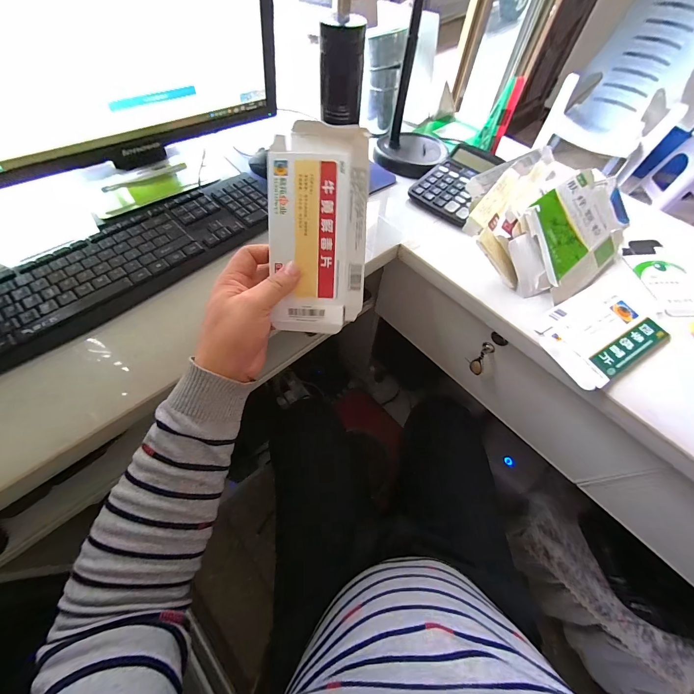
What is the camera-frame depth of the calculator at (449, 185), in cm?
49.2
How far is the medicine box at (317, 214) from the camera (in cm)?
28.9
